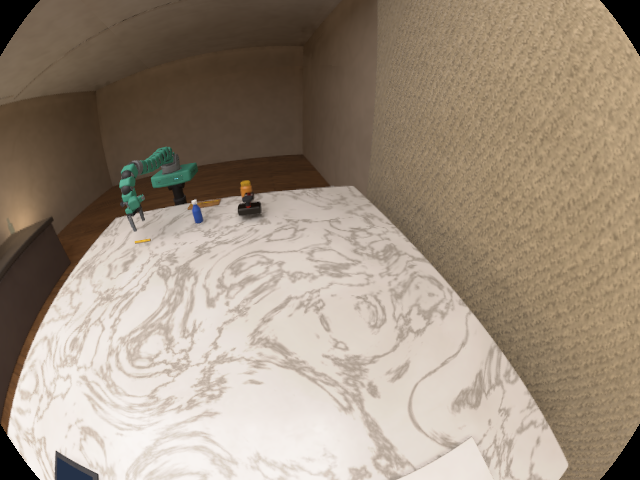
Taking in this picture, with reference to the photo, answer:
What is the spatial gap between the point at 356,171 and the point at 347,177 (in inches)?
13.56

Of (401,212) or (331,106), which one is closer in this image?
(401,212)

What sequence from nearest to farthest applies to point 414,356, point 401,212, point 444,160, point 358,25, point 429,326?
point 414,356 < point 429,326 < point 444,160 < point 401,212 < point 358,25

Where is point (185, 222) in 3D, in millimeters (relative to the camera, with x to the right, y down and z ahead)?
(-839, -109, 1211)

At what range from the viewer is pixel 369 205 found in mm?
1421

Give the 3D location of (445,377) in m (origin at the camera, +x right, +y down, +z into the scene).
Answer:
(0.367, 0.402, 0.491)

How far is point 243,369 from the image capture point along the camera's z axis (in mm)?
528

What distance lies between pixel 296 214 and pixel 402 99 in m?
1.098

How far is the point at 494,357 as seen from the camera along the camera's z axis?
51.0cm

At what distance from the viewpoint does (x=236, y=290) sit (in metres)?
0.784

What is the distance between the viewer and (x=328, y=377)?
52.4 centimetres

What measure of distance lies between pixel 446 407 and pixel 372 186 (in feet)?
6.006

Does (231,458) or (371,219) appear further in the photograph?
(371,219)

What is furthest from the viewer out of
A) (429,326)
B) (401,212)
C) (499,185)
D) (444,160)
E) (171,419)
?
(401,212)

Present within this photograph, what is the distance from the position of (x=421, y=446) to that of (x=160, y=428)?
67.0 cm

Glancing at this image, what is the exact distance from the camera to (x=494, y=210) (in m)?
0.786

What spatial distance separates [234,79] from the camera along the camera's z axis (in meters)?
4.496

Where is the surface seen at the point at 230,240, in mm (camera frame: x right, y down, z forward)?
(-450, 3, 1058)

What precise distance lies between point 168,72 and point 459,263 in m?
7.219

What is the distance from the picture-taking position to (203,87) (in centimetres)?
436.3

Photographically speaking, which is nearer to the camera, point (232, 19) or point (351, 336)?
point (351, 336)

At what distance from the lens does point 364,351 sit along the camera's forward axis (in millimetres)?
592

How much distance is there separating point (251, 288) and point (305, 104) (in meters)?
5.624
